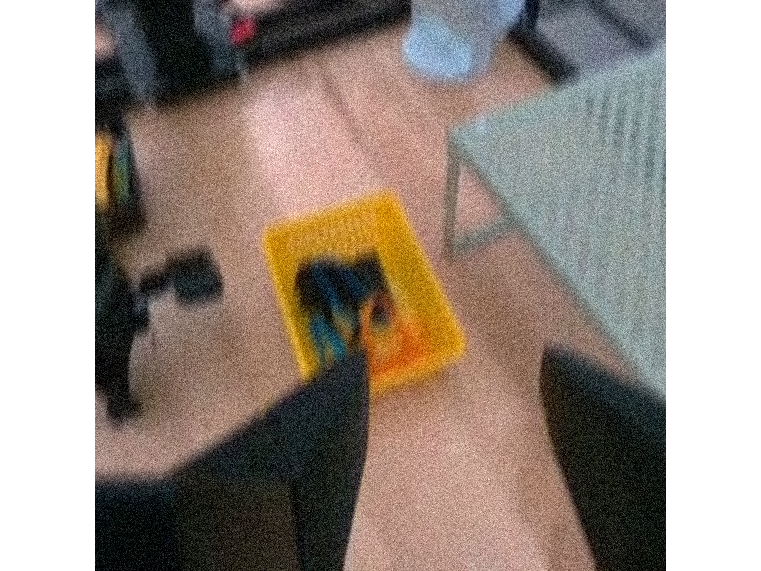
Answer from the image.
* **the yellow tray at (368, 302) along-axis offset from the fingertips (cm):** 28
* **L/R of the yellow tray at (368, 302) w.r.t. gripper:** left
